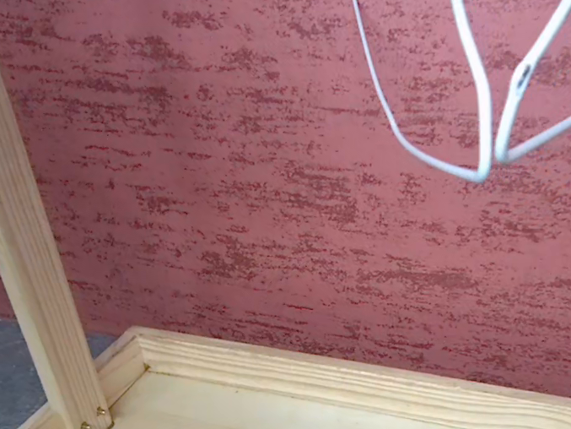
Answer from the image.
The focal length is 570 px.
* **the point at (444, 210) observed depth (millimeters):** 536
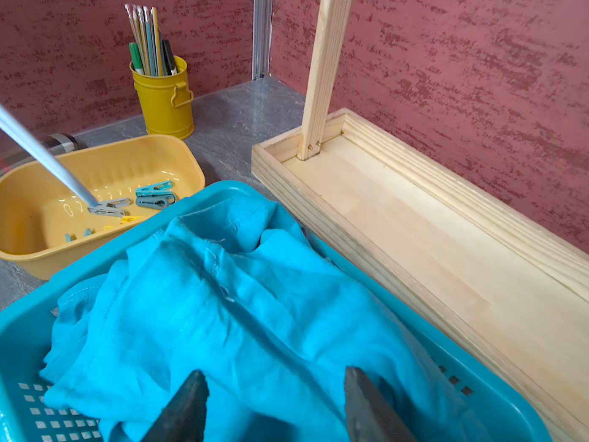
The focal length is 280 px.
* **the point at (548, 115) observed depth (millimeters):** 426
